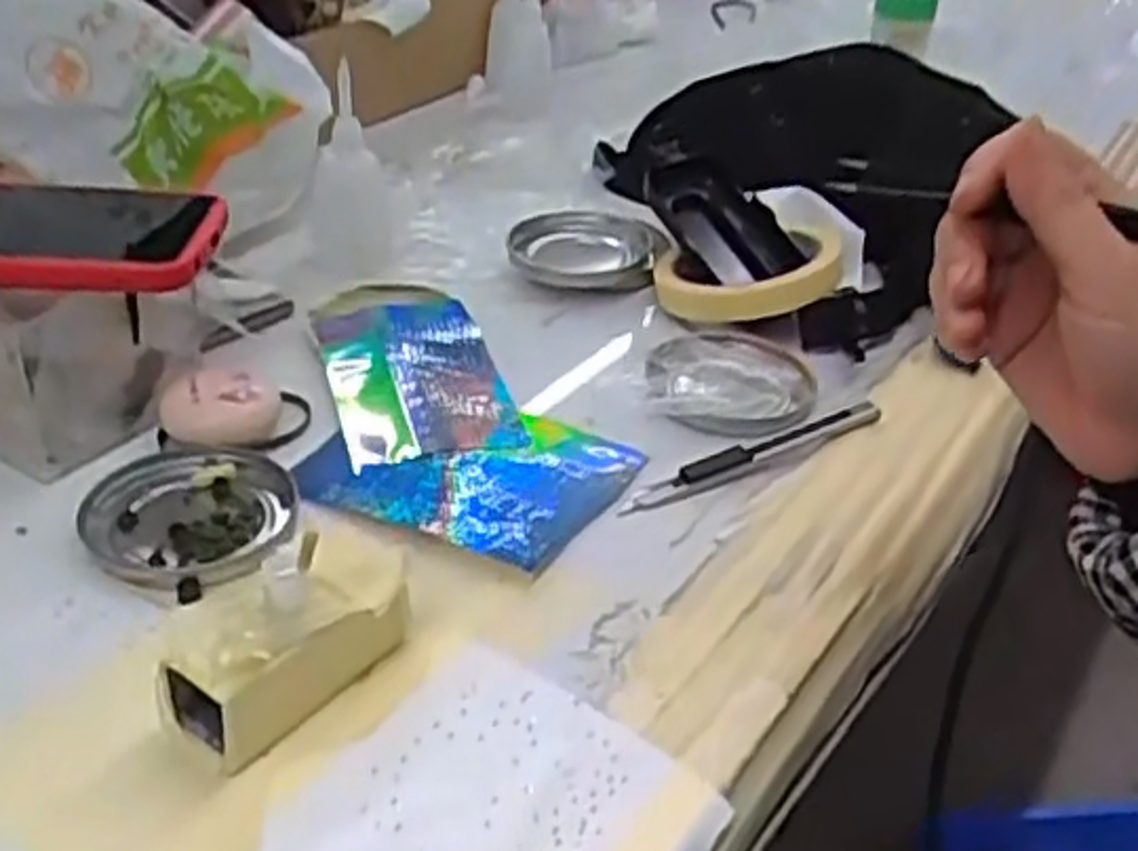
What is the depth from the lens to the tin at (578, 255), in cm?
66.4
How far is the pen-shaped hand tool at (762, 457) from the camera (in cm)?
50.9
